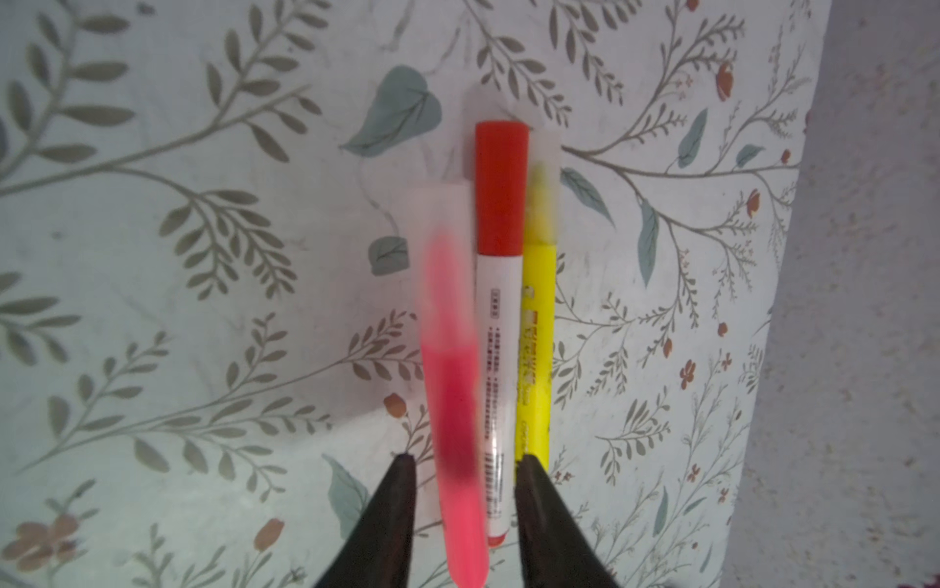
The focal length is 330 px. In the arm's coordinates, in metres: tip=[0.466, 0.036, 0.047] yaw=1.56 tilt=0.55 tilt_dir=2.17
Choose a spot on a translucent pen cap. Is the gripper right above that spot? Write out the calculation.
Translucent pen cap: pixel (540, 227)
Spot straight below the gripper: (455, 462)
Error right in the picture ≈ 0.037 m
Error up in the picture ≈ 0.065 m
Picture right, in the arm's axes = (cos(yaw), sin(yaw)) = (cos(1.56), sin(1.56)) = (0.011, 1.000)
Picture up, in the arm's axes = (-sin(yaw), cos(yaw)) = (-1.000, 0.011)
Move = error right · picture right + error up · picture up = 0.037 · (0.011, 1.000) + 0.065 · (-1.000, 0.011) = (-0.065, 0.038) m
Goal = tip + move = (0.466, 0.036) + (-0.065, 0.038) = (0.401, 0.074) m
Length of the move = √((-0.065)² + 0.038²) = 0.075 m
Lined up (within 0.02 m)? 0.075 ≥ 0.02, so no
